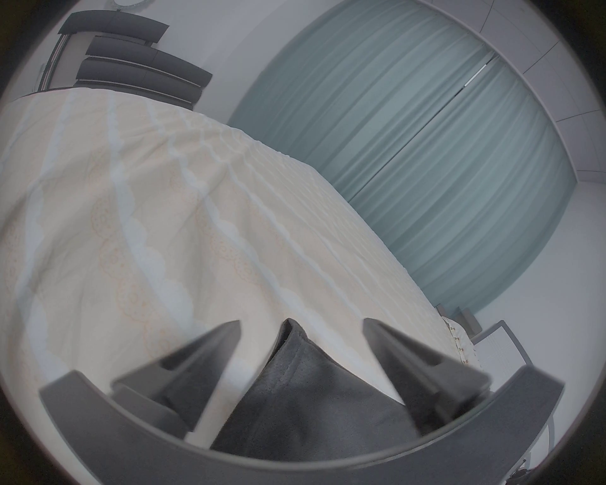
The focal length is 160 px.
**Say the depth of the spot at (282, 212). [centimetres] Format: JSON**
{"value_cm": 24}

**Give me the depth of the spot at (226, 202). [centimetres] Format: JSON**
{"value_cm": 16}

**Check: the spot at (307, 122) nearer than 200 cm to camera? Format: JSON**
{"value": true}

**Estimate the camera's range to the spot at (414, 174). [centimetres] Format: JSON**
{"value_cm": 103}

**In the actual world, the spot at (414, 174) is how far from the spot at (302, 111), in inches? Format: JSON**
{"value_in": 43}

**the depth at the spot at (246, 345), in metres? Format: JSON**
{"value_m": 0.09}

